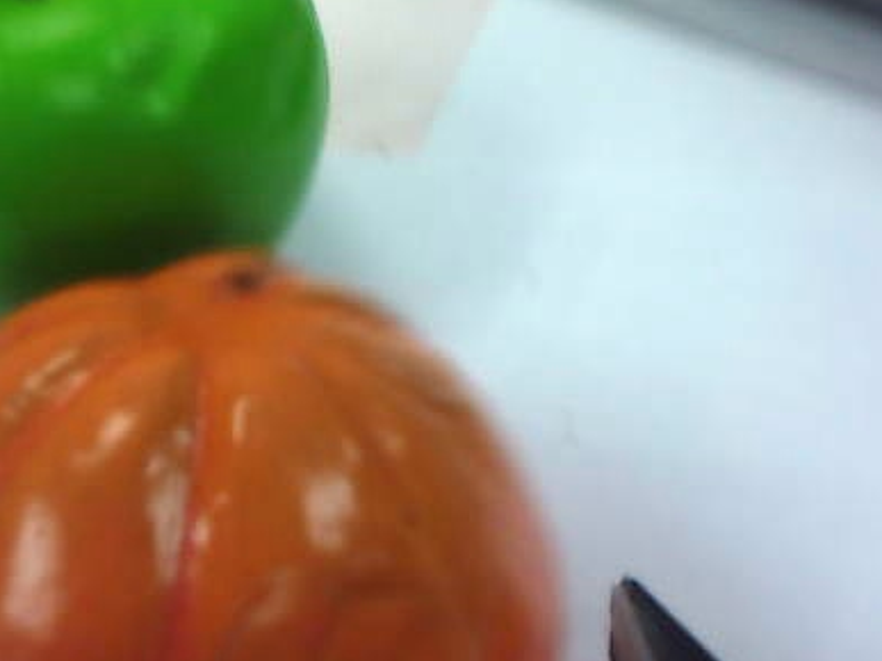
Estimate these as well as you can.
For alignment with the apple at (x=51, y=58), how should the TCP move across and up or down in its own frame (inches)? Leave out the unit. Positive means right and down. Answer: -1.0, -1.0
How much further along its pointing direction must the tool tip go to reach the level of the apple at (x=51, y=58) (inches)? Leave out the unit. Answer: 2.4
